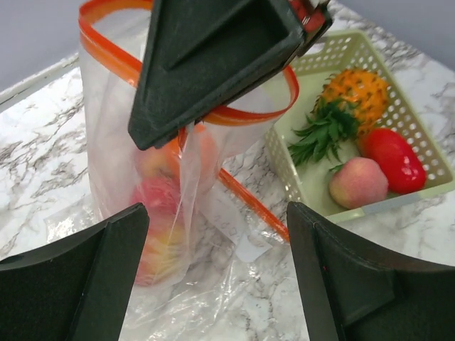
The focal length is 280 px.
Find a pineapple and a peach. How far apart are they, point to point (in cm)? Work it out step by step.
Pineapple: at (350, 106), depth ≈ 38.4 cm
Peach: at (359, 185), depth ≈ 36.2 cm
Gap in the image plane ≈ 10.8 cm
Depth gap = 38.4 − 36.2 = 2.2 cm
Straight-line distance = √(gap in the image plane² + depth gap²) = √(10.8² + 2.2²) = 11.0 cm
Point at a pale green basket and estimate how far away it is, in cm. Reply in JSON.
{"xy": [348, 49], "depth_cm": 48.3}
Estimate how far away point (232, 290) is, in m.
0.362
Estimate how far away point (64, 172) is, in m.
0.414
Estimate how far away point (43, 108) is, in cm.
45.9
